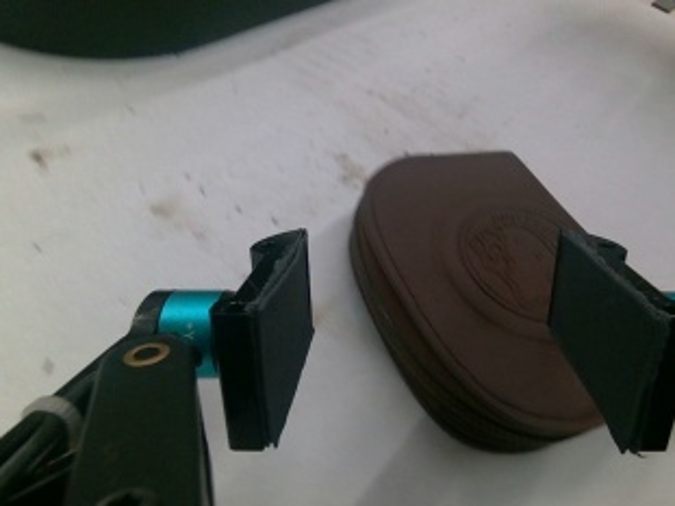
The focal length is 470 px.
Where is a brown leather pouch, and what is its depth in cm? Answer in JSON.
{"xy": [459, 216], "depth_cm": 16.1}
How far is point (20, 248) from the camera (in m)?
0.15
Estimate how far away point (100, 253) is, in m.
0.15
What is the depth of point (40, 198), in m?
0.16
